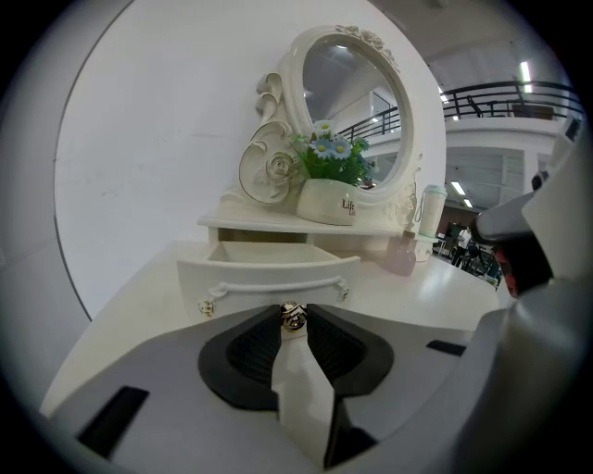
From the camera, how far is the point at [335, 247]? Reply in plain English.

Its depth is about 0.379 meters.

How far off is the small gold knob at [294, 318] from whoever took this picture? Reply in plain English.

Looks like 0.097 meters.

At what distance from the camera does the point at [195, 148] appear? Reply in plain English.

0.234 meters.

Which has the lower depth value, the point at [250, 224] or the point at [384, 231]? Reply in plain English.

Closer: the point at [250, 224]

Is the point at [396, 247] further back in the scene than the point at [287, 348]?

Yes

